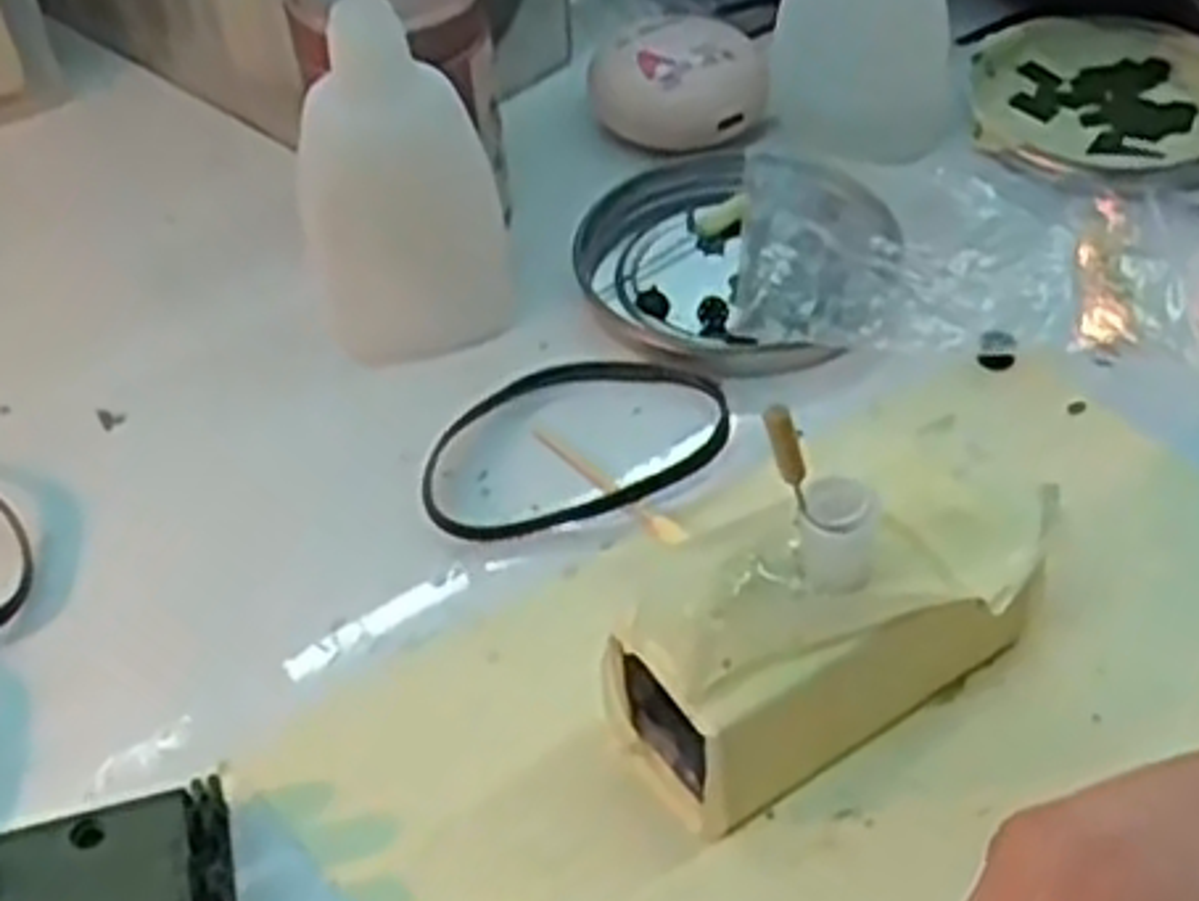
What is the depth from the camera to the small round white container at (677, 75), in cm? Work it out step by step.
Edges: (587, 83), (767, 83)
Actual span parallel to the image plane ≈ 4.9 cm
Apparent span = 767 - 587 = 180 px
Focal length ≈ 1530 px
Depth = focal length * actual span / apparent span = 1530 * 4.9 / 180 = 41.7 cm
